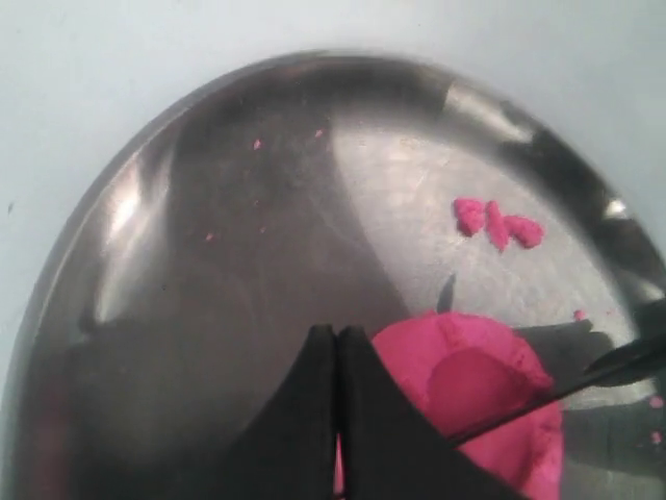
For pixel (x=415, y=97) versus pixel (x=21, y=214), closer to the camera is pixel (x=21, y=214).
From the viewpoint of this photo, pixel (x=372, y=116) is 207 millimeters away.
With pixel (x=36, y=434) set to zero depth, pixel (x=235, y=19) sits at 88 millimeters.
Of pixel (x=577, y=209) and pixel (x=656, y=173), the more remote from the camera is pixel (x=656, y=173).
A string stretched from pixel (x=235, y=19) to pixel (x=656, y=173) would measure 243 millimeters.
